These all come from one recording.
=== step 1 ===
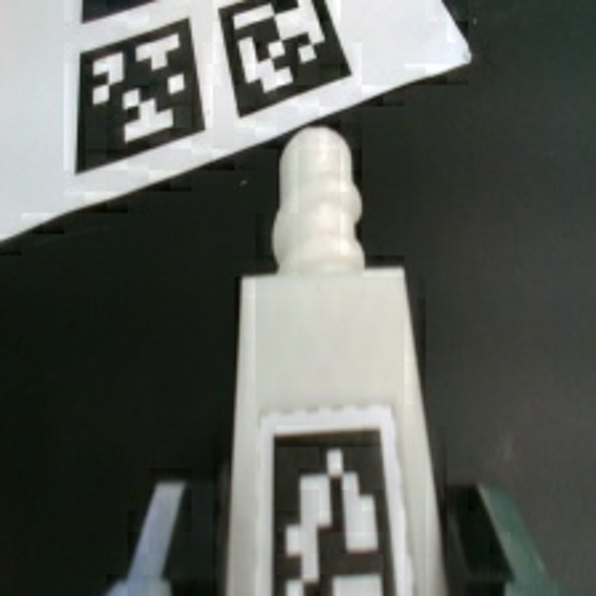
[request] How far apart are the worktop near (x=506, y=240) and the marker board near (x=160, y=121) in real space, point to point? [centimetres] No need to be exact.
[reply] 13
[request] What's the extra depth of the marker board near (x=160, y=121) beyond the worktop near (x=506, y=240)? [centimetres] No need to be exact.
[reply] 3
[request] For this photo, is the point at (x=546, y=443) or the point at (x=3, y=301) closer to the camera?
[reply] point at (x=546, y=443)
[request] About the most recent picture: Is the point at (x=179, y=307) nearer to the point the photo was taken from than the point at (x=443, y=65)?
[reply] yes
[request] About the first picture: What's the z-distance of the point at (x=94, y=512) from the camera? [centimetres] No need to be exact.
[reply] 11
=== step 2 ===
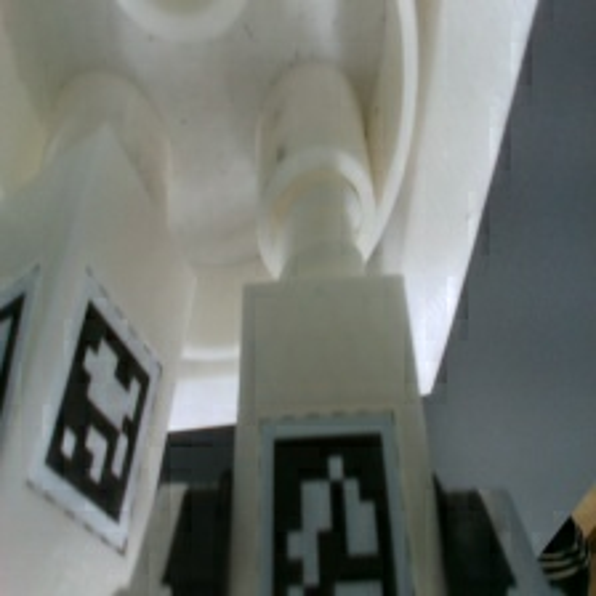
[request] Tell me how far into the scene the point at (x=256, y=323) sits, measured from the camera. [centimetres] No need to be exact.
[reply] 8
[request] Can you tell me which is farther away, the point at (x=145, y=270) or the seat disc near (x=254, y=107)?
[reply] seat disc near (x=254, y=107)
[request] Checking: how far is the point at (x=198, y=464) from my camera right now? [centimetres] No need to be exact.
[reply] 24
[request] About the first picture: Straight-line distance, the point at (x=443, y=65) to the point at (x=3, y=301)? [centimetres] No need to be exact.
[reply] 17
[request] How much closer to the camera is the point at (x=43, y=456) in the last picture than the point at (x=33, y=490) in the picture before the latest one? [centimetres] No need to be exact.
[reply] 3
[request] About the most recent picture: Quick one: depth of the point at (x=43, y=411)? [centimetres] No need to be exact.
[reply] 8
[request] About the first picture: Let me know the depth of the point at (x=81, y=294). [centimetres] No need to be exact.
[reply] 14
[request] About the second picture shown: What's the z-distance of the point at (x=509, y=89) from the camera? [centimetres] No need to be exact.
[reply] 10
